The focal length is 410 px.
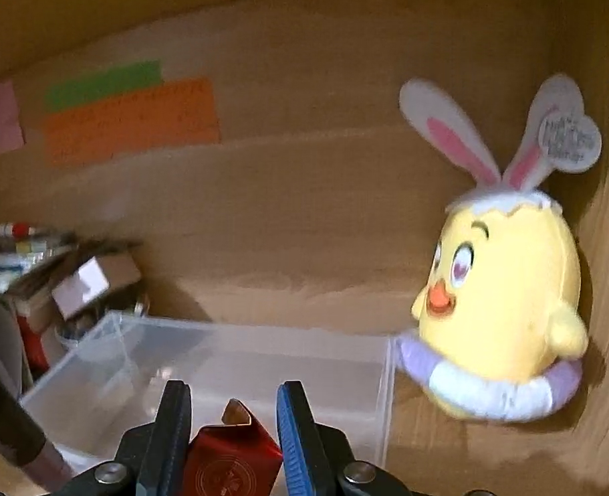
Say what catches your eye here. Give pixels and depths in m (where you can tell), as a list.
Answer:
- red foil packet [217, 492]: 0.095 m
- bin [304, 371]

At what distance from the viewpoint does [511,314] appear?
0.246 meters

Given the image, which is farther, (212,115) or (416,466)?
(212,115)

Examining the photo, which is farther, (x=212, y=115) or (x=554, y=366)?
(x=212, y=115)

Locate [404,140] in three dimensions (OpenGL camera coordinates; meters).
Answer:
(0.093, 0.098, -0.361)

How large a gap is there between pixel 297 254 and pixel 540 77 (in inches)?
11.86

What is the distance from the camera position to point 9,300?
0.344m

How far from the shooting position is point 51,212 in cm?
42.4

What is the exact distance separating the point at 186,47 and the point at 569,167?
1.108 feet

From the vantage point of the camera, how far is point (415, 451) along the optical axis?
28.6 cm

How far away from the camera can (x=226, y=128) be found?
0.374m

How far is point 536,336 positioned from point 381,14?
28.0 cm

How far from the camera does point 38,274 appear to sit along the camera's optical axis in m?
0.355

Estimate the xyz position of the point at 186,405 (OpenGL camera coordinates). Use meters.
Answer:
(-0.031, -0.042, -0.101)

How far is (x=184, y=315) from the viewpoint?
45.5cm

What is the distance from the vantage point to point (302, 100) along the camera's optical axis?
1.173ft

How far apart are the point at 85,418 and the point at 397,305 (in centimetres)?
32.3

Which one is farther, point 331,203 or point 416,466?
point 331,203
